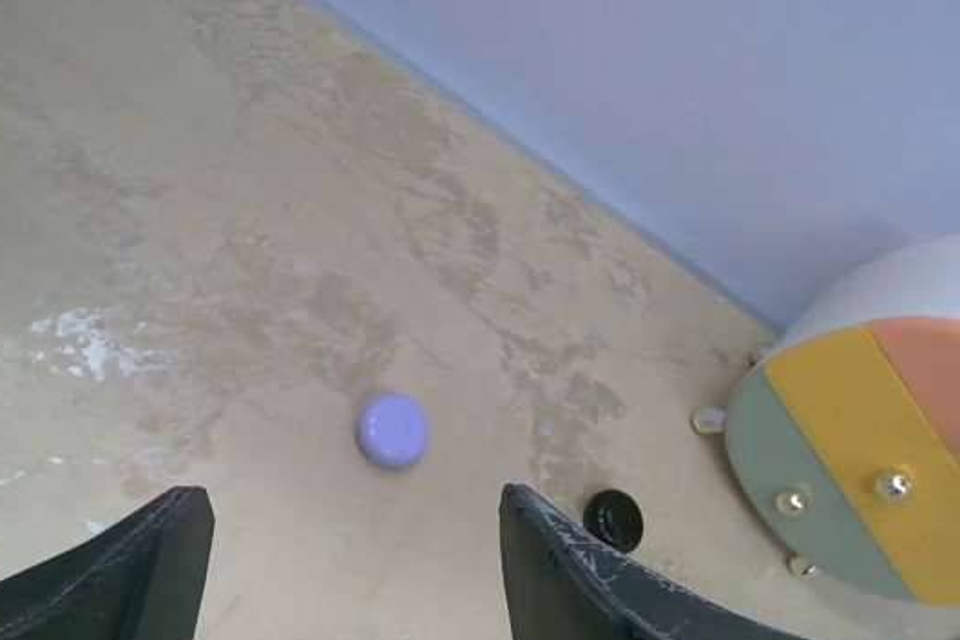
[request] Tool tip moves 40 centimeters along its heading. Still short of the pale lavender round puck at (390, 423) afterwards?
1: Yes
2: No
[reply] 2
[request] Does the pale lavender round puck at (390, 423) appear on the right-hand side relative to the gripper?
1: Yes
2: No
[reply] 1
